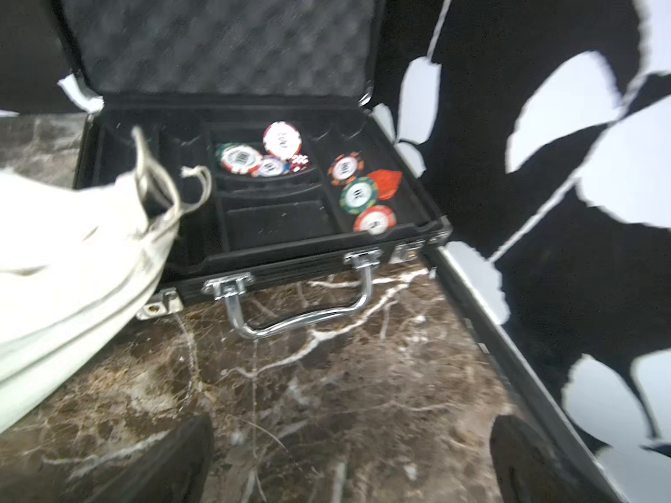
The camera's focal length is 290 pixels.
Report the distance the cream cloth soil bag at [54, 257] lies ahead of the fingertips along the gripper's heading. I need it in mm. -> Roughly 43 mm ahead of the tips.
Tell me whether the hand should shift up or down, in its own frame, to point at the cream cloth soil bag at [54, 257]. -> Shift up.
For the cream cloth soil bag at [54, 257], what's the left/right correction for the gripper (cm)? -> 12.2 cm to the left, roughly.
